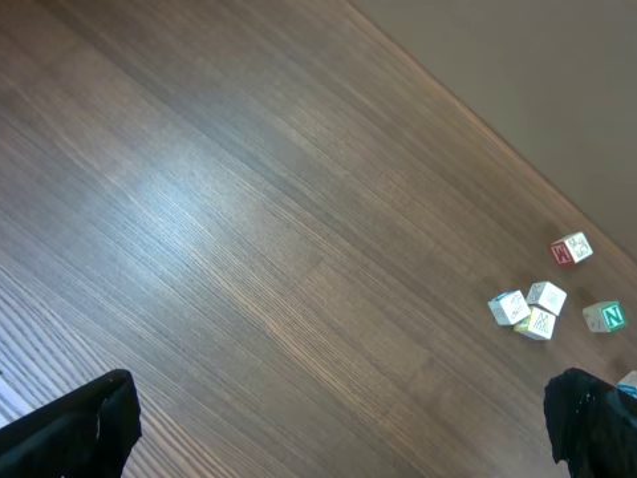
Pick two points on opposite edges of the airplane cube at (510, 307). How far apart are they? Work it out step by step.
Real size ≈ 3.9 cm
Edges: (494, 316), (524, 300)
Size in the image = √((524 − 494)² + (316 − 300)²) = 34 px
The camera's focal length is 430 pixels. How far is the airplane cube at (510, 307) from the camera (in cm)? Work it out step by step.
Distance from the camera = focal length × real size ÷ size in the image = 430 × 3.9 ÷ 34 = 49.3 cm
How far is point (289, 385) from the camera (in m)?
0.450
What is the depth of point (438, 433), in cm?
47.0
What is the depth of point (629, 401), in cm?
7.5
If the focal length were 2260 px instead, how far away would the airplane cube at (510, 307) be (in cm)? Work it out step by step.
Distance from the camera = focal length × real size ÷ size in the image = 2260 × 3.9 ÷ 34 = 259.2 cm
